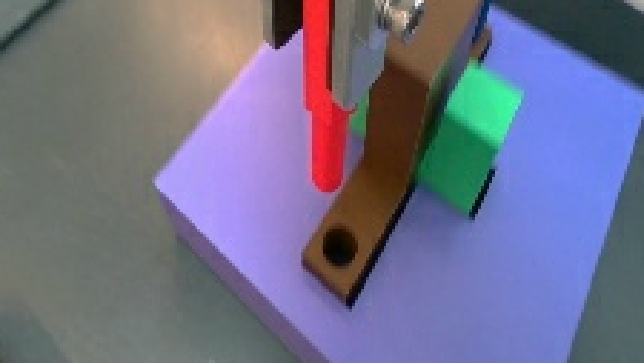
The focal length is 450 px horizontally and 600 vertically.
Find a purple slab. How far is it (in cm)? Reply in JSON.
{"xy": [453, 350], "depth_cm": 22.6}
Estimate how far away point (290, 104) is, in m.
0.297
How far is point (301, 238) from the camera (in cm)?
25.6
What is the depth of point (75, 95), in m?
0.377
